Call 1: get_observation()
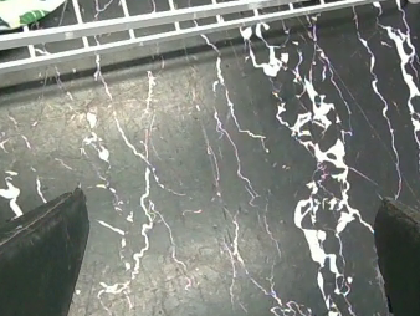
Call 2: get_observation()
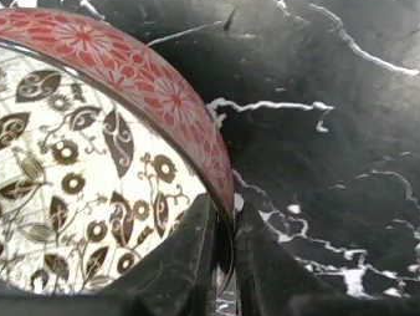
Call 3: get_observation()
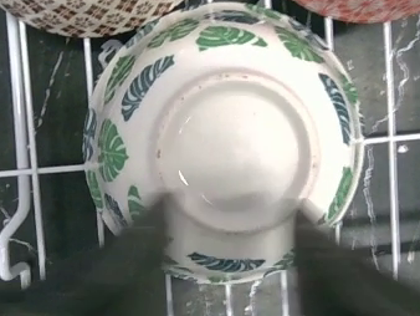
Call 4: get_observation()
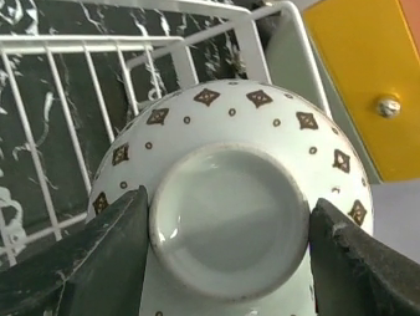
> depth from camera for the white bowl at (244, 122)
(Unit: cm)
16.1
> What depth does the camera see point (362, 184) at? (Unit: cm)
17.2
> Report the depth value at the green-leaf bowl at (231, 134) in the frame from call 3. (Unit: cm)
13.0
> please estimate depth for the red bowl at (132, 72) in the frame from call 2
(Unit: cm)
12.0
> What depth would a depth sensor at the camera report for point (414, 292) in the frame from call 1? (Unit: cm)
11.3
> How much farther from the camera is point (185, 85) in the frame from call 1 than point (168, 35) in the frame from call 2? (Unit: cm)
14.1
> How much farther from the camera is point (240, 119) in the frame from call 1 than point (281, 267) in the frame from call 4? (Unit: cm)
19.6
